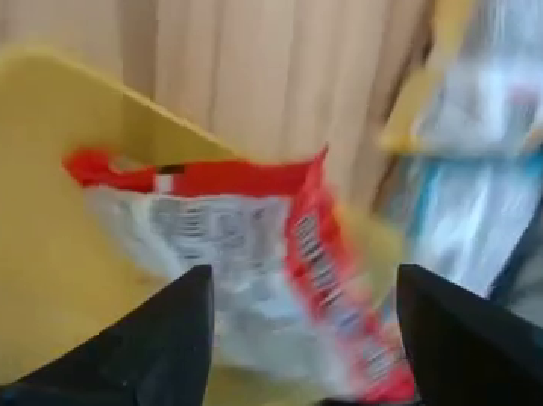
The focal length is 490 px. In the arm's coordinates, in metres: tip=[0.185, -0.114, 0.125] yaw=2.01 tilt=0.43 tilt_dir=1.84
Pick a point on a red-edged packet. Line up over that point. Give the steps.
Red-edged packet: pixel (237, 271)
Going straight down, the gripper lands at: (228, 191)
Gap right in the picture ≈ 0.002 m
Gap up in the picture ≈ -0.029 m
Picture right, in the arm's axes = (cos(yaw), sin(yaw)) = (cos(2.01), sin(2.01)) = (-0.425, 0.905)
Picture up, in the arm's axes = (-sin(yaw), cos(yaw)) = (-0.905, -0.425)
Move = gap right × picture right + gap up × picture up = 0.002 × (-0.425, 0.905) + (-0.029) × (-0.905, -0.425) = (0.025, 0.014) m
Goal = tip + move = (0.185, -0.114) + (0.025, 0.014) = (0.210, -0.100) m
Distance to move = √(0.025² + 0.014²) = 0.029 m
Lined up before moving (within 0.02 m)? 0.029 ≥ 0.02, so no
